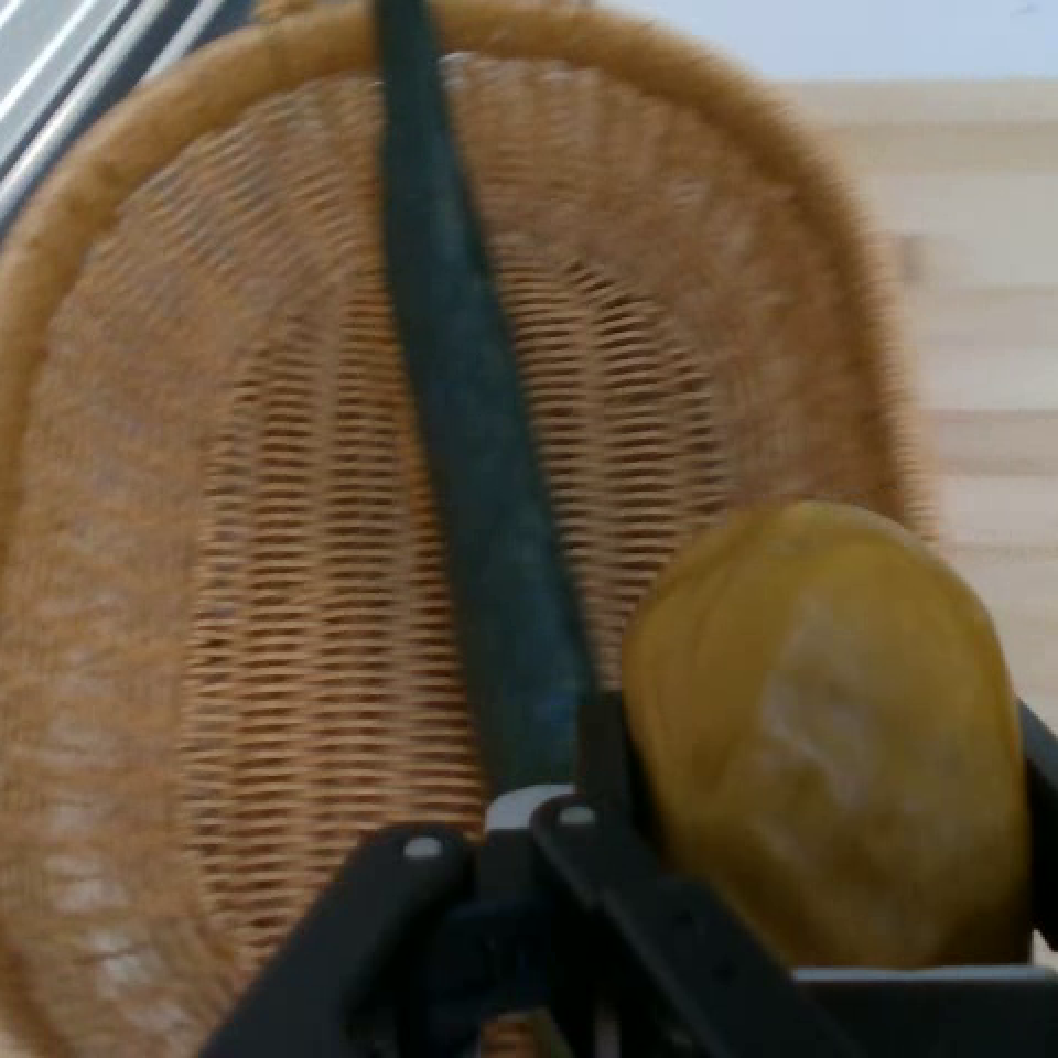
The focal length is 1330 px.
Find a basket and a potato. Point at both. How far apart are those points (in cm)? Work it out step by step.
Basket: at (133, 660), depth ≈ 38.8 cm
Potato: at (827, 728), depth ≈ 14.4 cm
Difference across the image ≈ 15.2 cm
Depth difference = 38.8 - 14.4 = 24.4 cm
Straight-line distance = √(difference across the image² + depth difference²) = √(15.2² + 24.4²) = 28.7 cm
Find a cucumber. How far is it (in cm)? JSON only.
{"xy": [474, 441], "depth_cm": 37.5}
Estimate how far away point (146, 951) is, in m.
0.36
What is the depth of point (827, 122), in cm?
48.7
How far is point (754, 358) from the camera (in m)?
0.43
